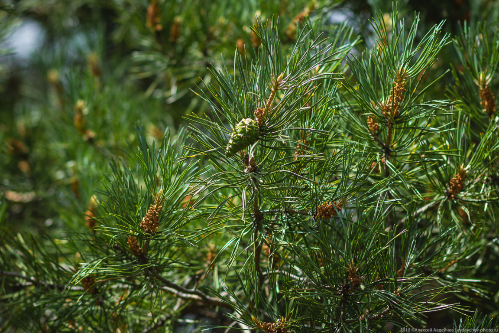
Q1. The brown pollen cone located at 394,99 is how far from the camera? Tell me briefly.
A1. Roughly 41.7 centimeters.

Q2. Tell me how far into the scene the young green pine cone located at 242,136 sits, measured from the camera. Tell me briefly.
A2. 36.6 centimeters or so.

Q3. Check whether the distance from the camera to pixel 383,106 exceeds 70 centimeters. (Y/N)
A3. N.

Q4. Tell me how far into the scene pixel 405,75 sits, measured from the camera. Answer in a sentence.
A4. I'd estimate 40.6 centimeters.

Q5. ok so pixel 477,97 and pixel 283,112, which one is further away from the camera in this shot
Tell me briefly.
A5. Pixel 477,97.

